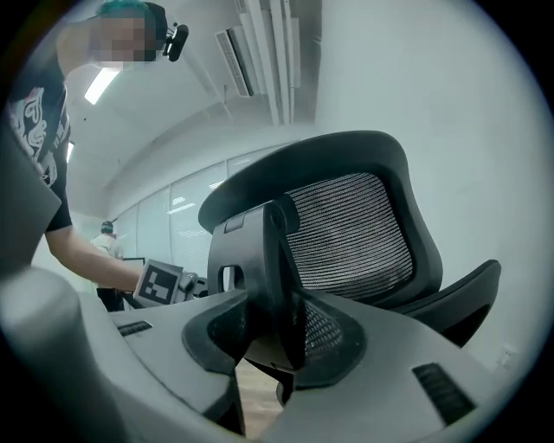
What's the distance from my viewpoint to the spot at pixel (212,153)? No need to be exact.
6 ft
What depth does the camera see the spot at pixel (238,166) at? No need to be exact.
5 ft
Tell me: the spot at pixel (204,273) or the spot at pixel (235,150), which is nearer the camera?
the spot at pixel (204,273)
Please verify whether the lens is less than 2 ft from the spot at pixel (159,251). Return a boolean.
false
Guess how far the spot at pixel (277,137) is from the lens. No need to be exact.
5 ft
The spot at pixel (204,273) and the spot at pixel (238,166): distance? No need to be exact.
5 ft
Range to the spot at pixel (177,115)? No need to be exact.
5 ft
